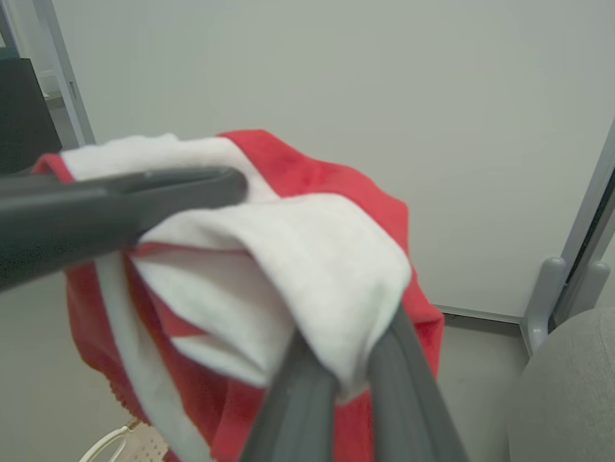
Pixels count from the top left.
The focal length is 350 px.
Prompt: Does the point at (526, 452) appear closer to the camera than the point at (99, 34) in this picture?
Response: Yep

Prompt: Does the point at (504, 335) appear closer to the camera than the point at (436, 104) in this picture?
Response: Nope

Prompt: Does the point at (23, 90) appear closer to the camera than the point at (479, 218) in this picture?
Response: Nope

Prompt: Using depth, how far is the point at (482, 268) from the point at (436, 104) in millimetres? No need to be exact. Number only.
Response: 334

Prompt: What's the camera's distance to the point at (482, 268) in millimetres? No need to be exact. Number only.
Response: 646

